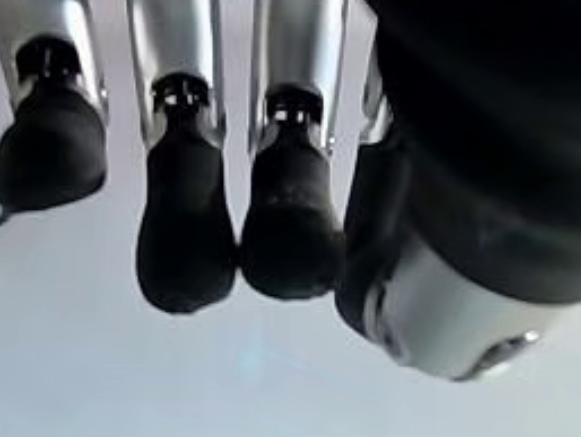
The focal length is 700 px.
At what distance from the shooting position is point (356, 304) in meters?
0.117

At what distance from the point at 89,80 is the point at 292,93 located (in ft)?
0.158

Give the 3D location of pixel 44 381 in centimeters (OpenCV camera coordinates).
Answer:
(-39.0, 25.8, 110.0)

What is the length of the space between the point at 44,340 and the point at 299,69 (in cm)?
108.9

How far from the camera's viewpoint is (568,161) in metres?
0.063

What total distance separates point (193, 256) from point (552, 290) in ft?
0.176

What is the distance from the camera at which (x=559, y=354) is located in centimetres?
133.9

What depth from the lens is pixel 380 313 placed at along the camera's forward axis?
0.378 ft

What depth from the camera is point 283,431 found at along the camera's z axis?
1192 millimetres

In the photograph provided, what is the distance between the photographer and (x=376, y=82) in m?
0.101

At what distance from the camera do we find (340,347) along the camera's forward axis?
1.235 meters

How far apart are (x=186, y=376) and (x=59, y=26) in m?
1.092

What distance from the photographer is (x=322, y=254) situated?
105mm

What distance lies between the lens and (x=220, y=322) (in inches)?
46.73

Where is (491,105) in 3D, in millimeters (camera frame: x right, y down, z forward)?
(17, -10, 62)

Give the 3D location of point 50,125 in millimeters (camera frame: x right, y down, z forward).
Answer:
(-39, -15, 112)

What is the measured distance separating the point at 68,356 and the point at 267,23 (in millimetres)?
1092
